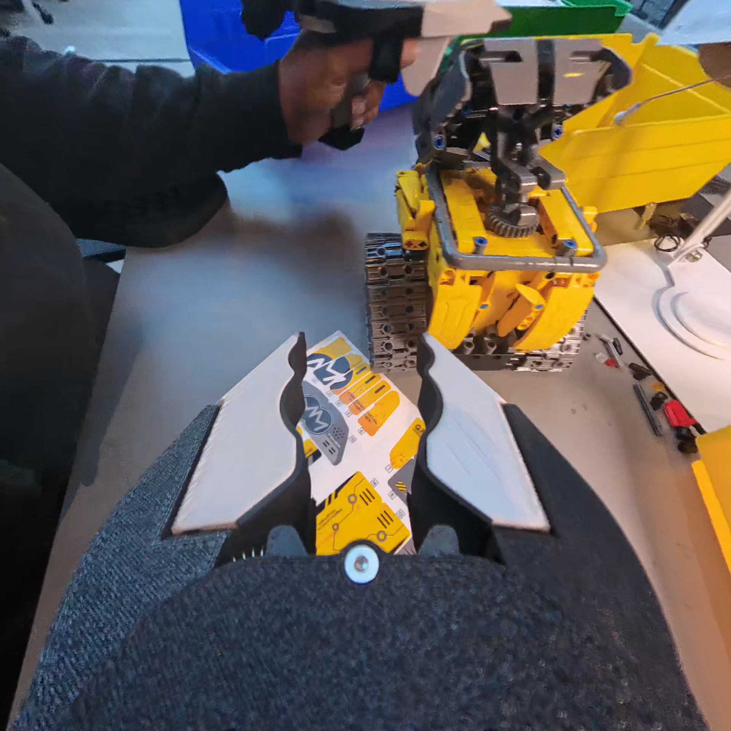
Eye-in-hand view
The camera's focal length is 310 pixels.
Prompt: What distance separates the point at x=32, y=0 from the point at x=126, y=106, in inches?
Response: About 169.4 inches.

Prompt: What distance separates the point at x=557, y=588 from the point at x=618, y=232, in inches?
Response: About 17.5 inches.

Prompt: What distance separates the point at x=687, y=147 from the point at x=607, y=332, in inches?
Response: About 8.6 inches.

Prompt: How far off is the point at x=557, y=588 from whoever took this picture, in inches?
Response: About 2.0 inches.

Prompt: What is the depth value of the point at x=90, y=479, in inches?
Response: About 7.8 inches.

Prompt: Verify: the point at x=32, y=0 has smaller depth from the camera than the point at x=618, y=232. Answer yes or no.
Response: No.

